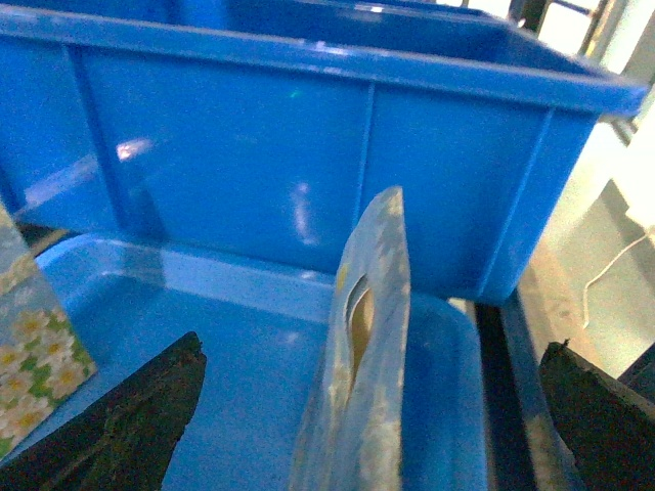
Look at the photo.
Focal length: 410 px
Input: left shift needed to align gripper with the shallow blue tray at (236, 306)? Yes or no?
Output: yes
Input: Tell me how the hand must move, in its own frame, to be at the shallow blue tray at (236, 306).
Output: 3.5 inches left; 4.8 inches down; 6.8 inches forward
